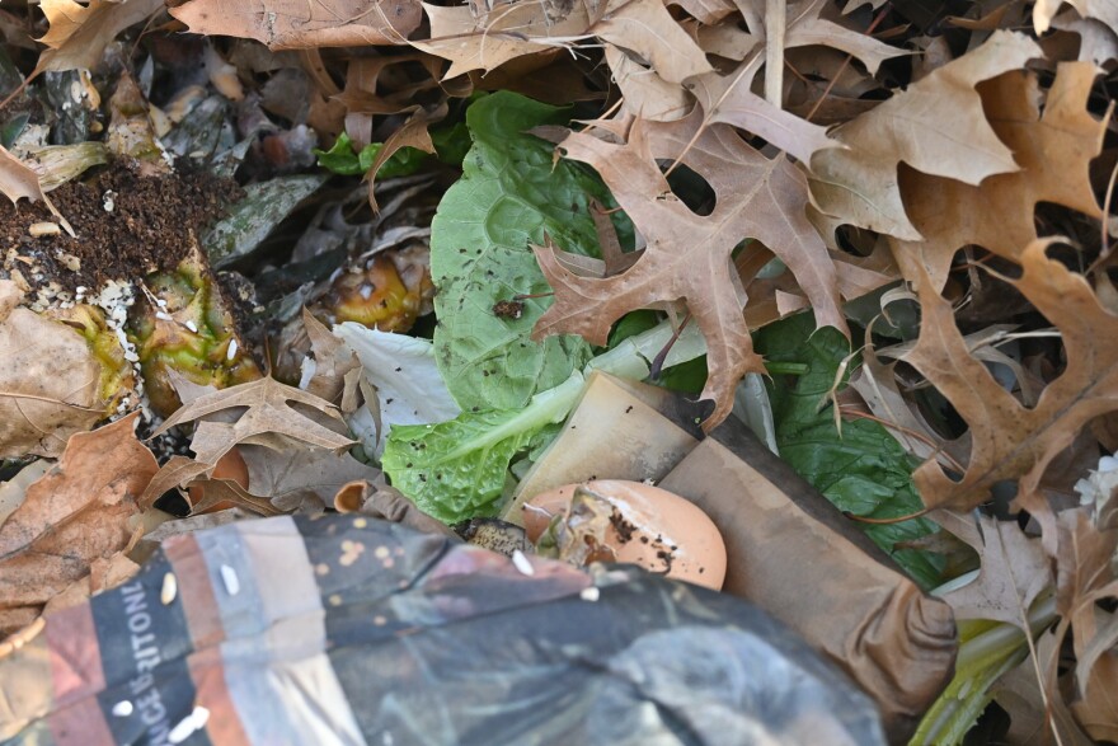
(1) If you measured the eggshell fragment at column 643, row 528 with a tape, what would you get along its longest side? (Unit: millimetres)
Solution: I'd put the eggshell fragment at column 643, row 528 at 49 mm.
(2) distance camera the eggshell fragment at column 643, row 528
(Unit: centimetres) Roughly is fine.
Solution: Approximately 35 cm.
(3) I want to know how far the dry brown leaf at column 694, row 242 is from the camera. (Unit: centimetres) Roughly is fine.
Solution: Depth: 38 cm.
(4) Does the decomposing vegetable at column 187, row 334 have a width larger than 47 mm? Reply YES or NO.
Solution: NO
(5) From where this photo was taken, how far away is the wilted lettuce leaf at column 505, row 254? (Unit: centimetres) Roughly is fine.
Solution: About 44 cm from the camera.
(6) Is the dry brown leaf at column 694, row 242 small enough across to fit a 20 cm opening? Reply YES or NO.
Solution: YES
